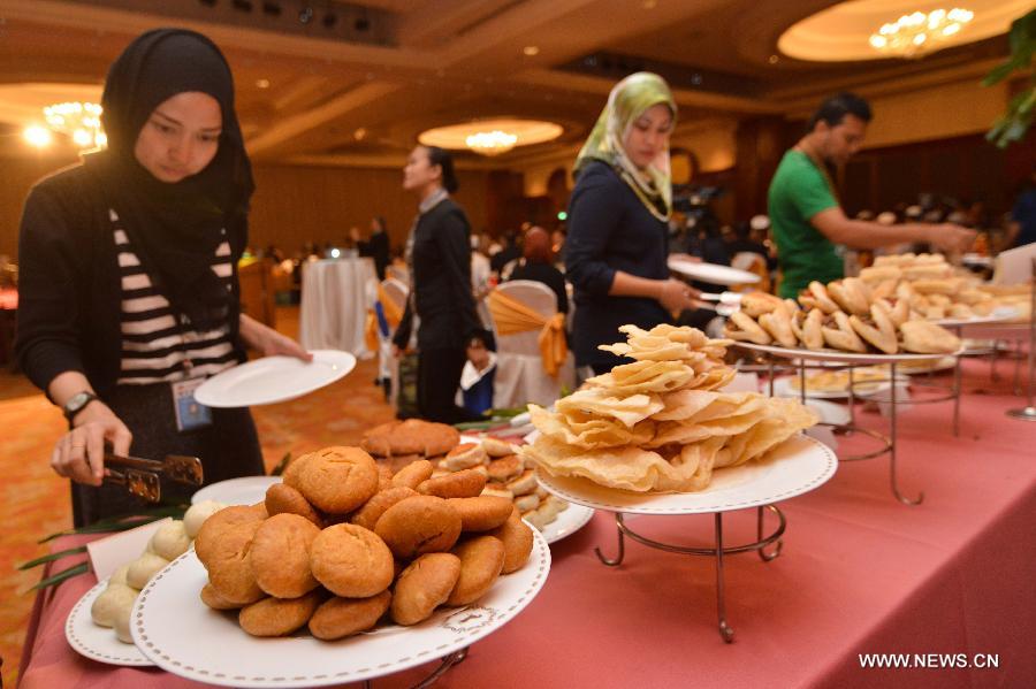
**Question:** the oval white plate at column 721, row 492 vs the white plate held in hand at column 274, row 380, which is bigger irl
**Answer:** the oval white plate

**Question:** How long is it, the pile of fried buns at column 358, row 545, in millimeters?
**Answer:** about 302 mm

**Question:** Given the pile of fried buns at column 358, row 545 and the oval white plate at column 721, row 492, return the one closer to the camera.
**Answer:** the pile of fried buns

